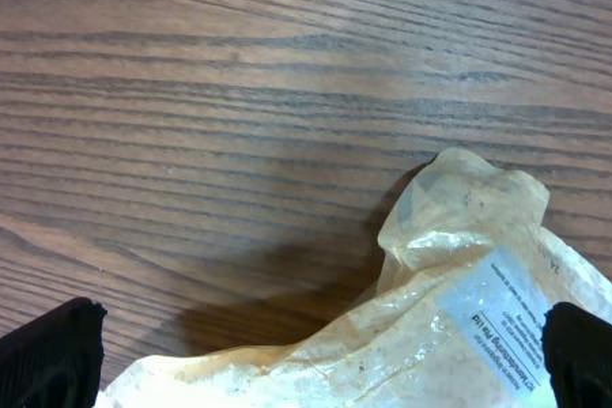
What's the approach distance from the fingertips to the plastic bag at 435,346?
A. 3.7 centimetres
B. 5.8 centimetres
A.
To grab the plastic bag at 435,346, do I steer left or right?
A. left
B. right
B.
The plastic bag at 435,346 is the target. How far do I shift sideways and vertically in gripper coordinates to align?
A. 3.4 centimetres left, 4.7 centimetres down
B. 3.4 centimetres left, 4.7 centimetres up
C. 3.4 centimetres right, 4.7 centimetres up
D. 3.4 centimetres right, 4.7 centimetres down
D.
